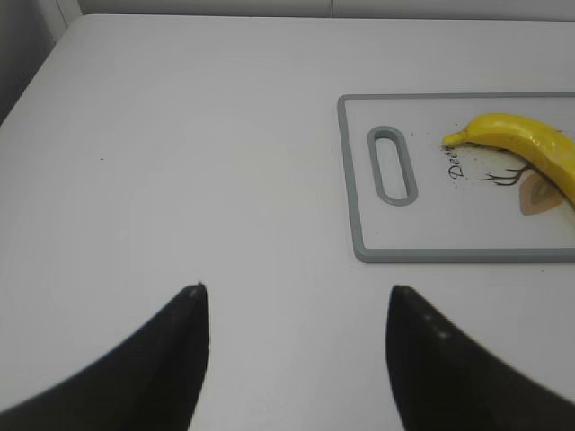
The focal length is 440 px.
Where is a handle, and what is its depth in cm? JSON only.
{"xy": [380, 132], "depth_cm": 48.0}
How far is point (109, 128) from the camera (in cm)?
49.4
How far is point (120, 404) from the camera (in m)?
0.077
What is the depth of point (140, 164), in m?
0.459
